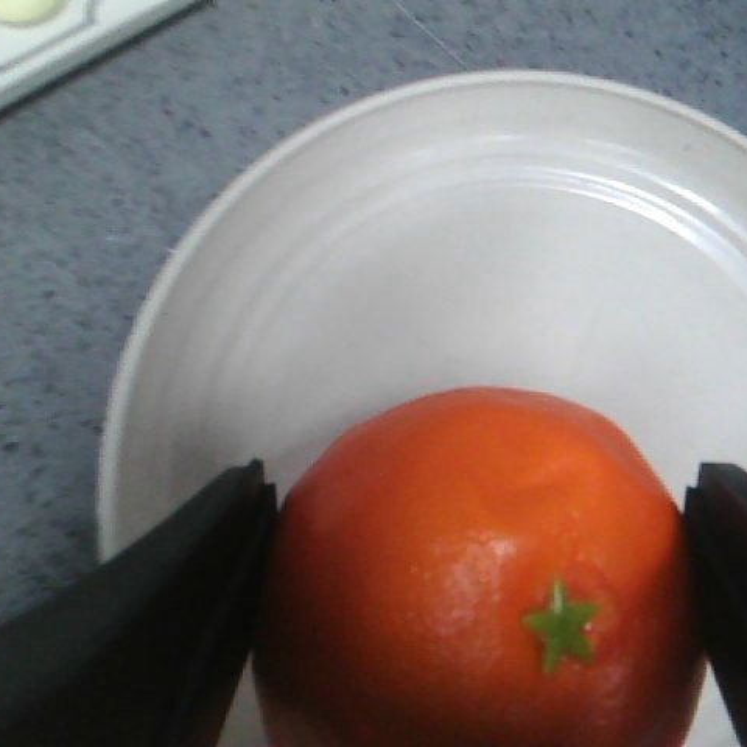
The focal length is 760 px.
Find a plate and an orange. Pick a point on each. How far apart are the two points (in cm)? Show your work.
Plate: pixel (604, 265), depth ≈ 22.0 cm
Orange: pixel (480, 568), depth ≈ 8.8 cm
Offset in the image plane ≈ 6.0 cm
Depth offset = 22.0 − 8.8 = 13.2 cm
Total distance = √(offset in the image plane² + depth offset²) = √(6.0² + 13.2²) = 14.5 cm
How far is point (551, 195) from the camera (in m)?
0.220
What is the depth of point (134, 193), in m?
0.201
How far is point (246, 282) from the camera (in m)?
0.182
